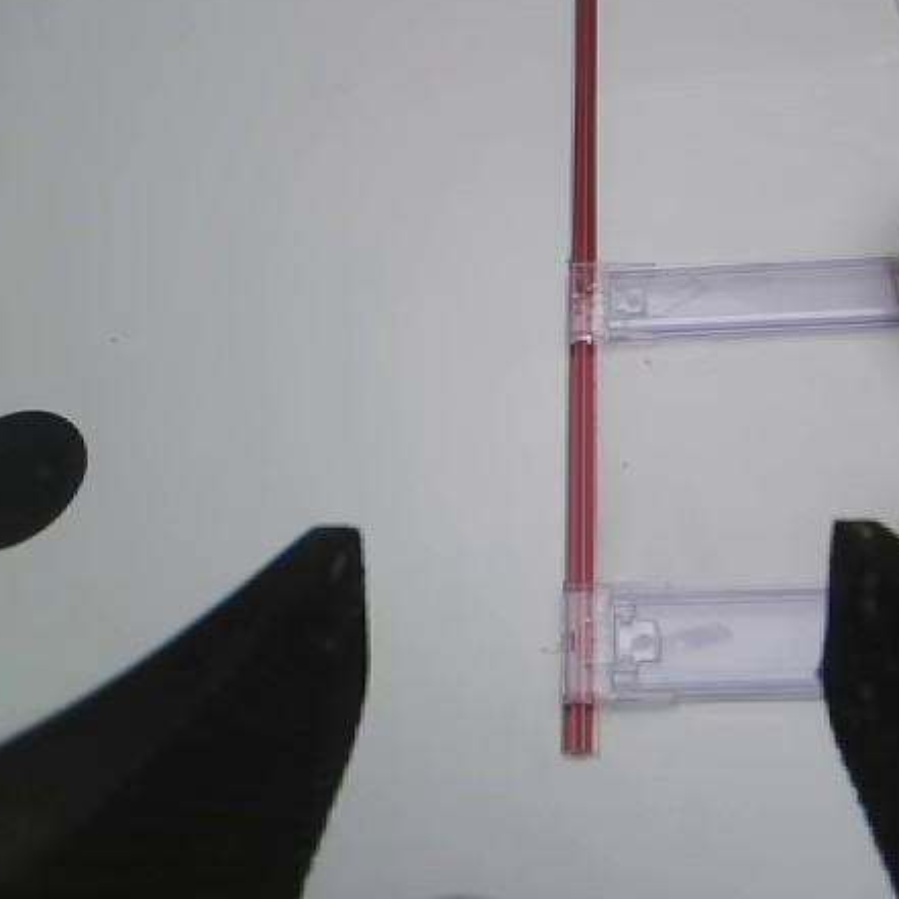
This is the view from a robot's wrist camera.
| tool tip to the red strip at pixel (579, 561) | 9.2 inches |
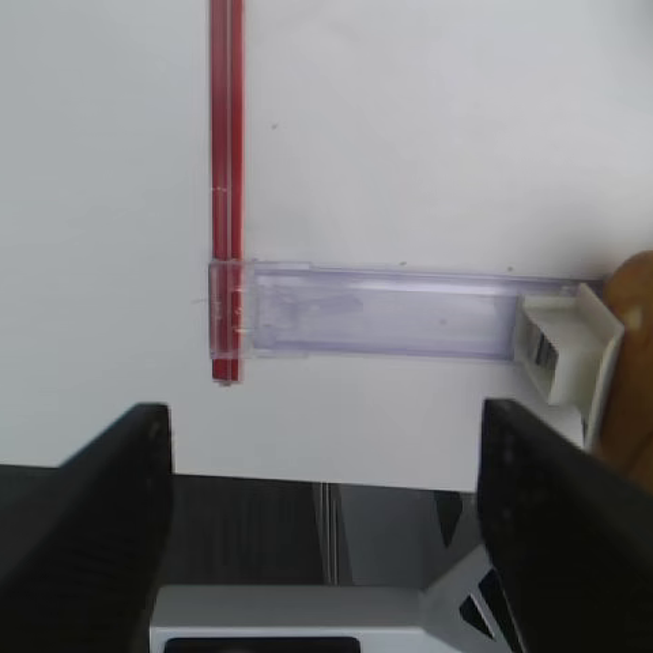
| tool tip to the red strip | 5.3 inches |
